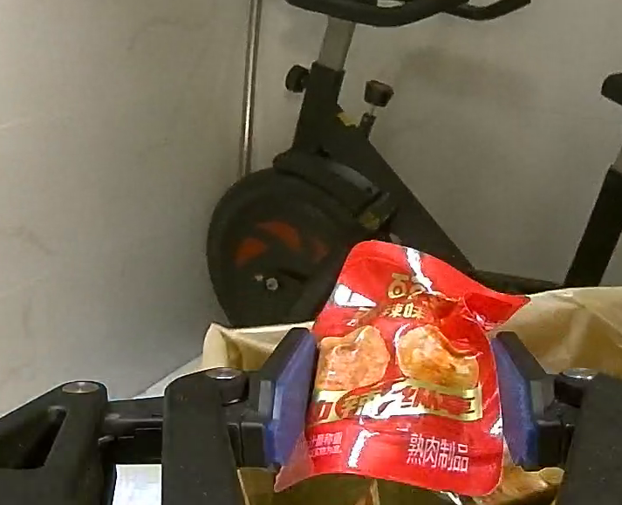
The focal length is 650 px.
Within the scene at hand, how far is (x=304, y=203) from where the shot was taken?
1.231 m

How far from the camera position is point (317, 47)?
1466 millimetres

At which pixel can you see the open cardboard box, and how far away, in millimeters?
(597, 324), 364 millimeters

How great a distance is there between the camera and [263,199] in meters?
1.288

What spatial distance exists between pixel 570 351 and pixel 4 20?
1.000 m

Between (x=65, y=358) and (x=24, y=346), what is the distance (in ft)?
0.347

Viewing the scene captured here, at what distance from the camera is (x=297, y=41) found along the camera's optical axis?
147.5 cm

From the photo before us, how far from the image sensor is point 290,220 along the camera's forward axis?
1263mm

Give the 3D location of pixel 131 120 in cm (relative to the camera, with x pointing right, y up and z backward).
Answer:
(-36.0, 25.2, -124.9)

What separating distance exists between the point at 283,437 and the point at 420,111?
131.8 cm

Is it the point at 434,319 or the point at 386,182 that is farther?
the point at 386,182

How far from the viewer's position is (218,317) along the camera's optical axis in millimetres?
1580

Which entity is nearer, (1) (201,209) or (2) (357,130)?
(2) (357,130)

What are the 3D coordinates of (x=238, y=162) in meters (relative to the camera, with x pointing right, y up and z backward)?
(-0.173, 0.210, -1.544)

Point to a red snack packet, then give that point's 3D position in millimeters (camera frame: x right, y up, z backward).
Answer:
[409, 377], at (21, -27, -138)

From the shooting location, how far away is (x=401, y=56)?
134.7 centimetres

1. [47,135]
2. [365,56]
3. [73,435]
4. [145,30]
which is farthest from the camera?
[365,56]

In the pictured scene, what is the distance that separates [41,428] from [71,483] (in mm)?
19

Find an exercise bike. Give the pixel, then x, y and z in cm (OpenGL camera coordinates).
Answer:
(349, 167), at (6.9, 15.5, -118.5)

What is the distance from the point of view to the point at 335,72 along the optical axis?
1144 millimetres
